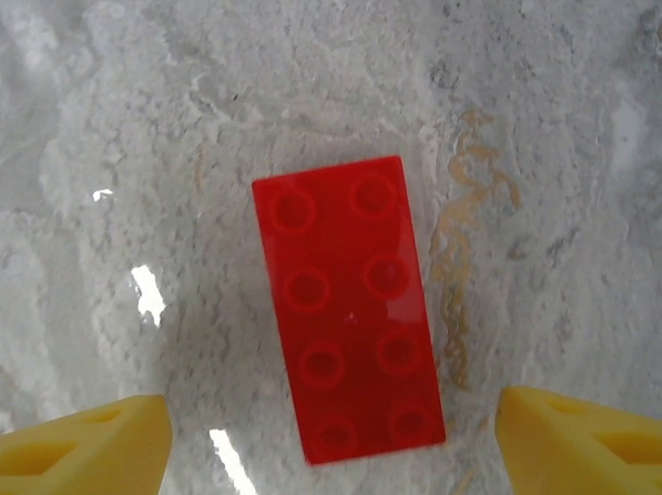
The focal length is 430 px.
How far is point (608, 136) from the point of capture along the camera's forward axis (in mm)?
107

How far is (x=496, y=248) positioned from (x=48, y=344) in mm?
118

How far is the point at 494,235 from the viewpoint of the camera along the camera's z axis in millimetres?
109

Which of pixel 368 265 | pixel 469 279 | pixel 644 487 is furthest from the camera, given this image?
pixel 469 279

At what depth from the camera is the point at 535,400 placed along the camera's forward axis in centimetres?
8.1

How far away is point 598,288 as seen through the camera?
111mm

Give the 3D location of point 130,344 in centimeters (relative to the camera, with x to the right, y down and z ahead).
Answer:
(-5.2, 2.5, 11.1)

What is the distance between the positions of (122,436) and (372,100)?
8.9 cm

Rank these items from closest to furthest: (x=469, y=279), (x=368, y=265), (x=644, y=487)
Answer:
(x=644, y=487)
(x=368, y=265)
(x=469, y=279)

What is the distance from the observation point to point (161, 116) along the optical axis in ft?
0.35

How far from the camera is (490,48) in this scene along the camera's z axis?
0.10 metres

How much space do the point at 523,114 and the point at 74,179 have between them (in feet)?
0.37

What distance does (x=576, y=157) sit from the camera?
10.8 cm

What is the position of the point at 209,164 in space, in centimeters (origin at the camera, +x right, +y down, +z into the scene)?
(-3.0, -2.1, 10.7)

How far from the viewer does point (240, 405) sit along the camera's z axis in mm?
112

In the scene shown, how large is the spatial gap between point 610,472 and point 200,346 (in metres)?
0.09

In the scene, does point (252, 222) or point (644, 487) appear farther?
point (252, 222)

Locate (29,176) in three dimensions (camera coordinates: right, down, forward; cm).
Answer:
(-7.6, -1.8, 10.7)

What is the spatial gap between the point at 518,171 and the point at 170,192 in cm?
8.7

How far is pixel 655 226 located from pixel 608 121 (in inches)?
1.16

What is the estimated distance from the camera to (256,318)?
11.0cm

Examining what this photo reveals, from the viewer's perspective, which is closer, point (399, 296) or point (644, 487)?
point (644, 487)
